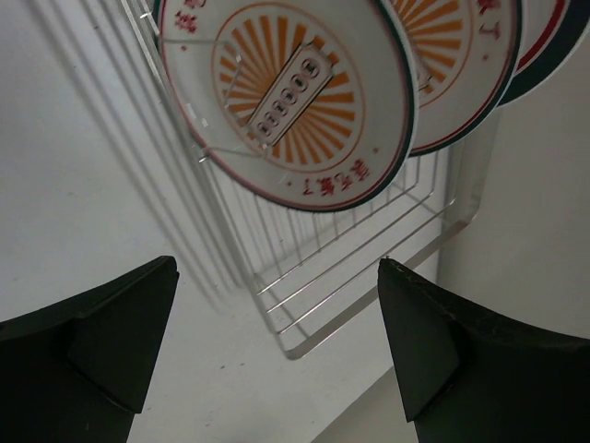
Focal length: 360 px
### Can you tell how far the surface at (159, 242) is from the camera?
~0.345 metres

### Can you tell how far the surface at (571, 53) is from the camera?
~0.264 metres

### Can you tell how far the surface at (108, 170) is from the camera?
~0.286 metres

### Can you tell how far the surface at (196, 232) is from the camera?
~0.365 metres

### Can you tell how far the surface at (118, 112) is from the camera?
~0.269 metres

